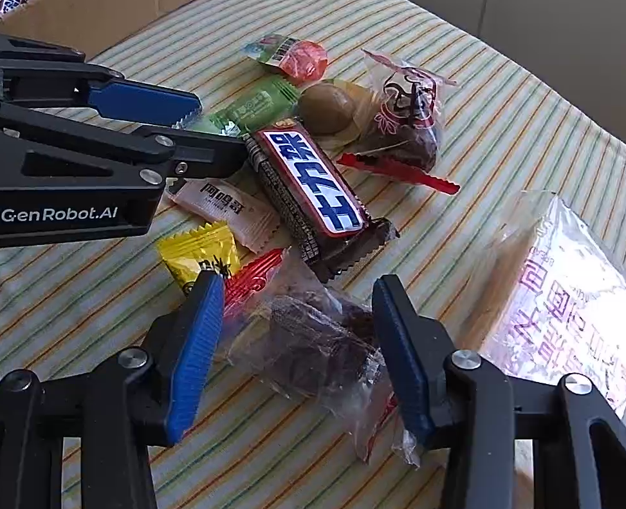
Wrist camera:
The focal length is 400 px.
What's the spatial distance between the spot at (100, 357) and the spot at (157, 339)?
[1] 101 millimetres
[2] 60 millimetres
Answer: 2
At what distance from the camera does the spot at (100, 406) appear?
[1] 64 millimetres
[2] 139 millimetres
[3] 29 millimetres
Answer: 1
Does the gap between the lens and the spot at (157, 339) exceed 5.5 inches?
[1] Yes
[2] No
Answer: 2
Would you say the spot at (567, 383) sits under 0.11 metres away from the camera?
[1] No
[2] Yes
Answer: 2
